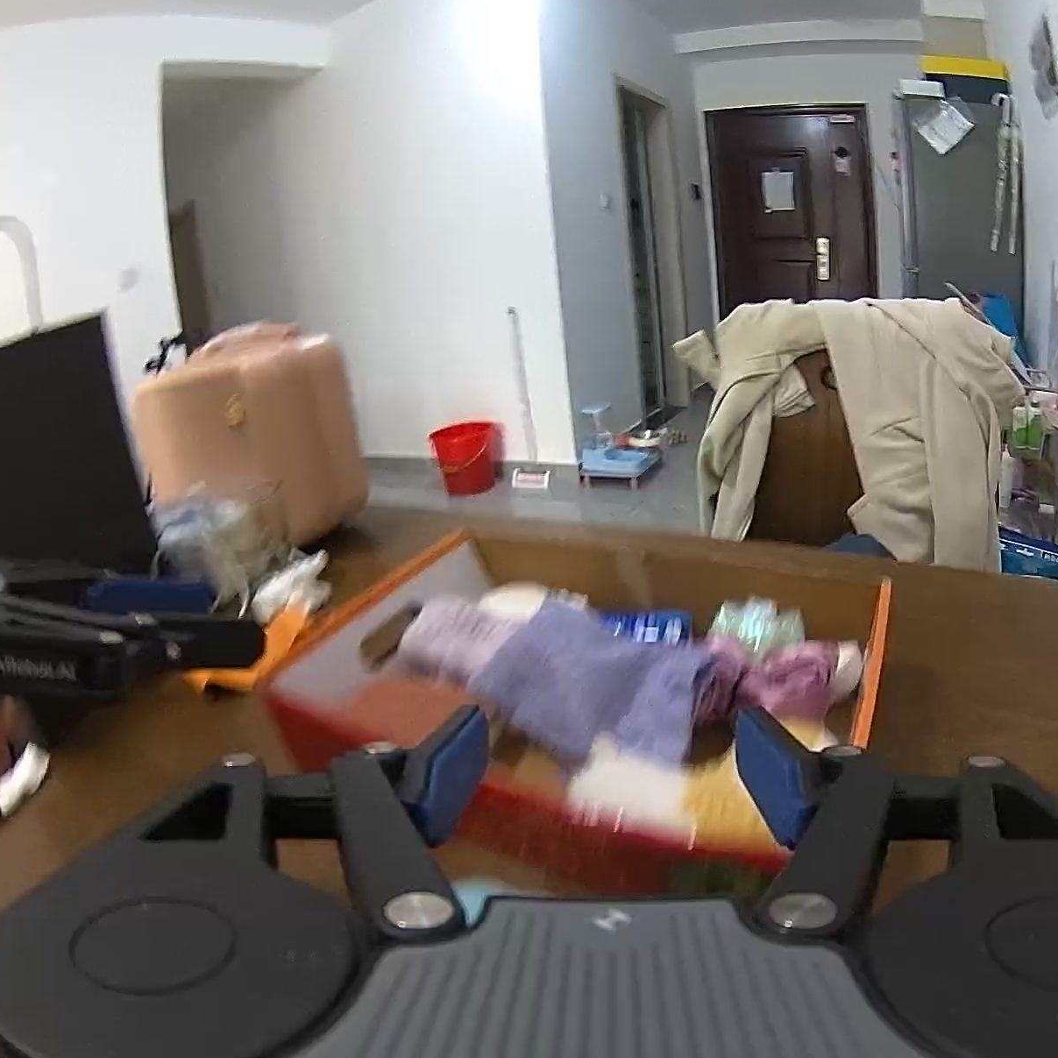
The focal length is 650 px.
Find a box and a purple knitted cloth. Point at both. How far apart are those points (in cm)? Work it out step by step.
Box: at (521, 817), depth ~ 26.8 cm
Purple knitted cloth: at (570, 683), depth ~ 37.0 cm
Gap in the image plane ~ 4.5 cm
Depth gap = 37.0 - 26.8 = 10.2 cm
Total distance = sqrt(gap in the image plane**2 + depth gap**2) = sqrt(4.5**2 + 10.2**2) = 11.1 cm
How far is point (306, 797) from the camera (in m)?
0.086
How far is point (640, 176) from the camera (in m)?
3.359
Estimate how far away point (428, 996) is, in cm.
4.3
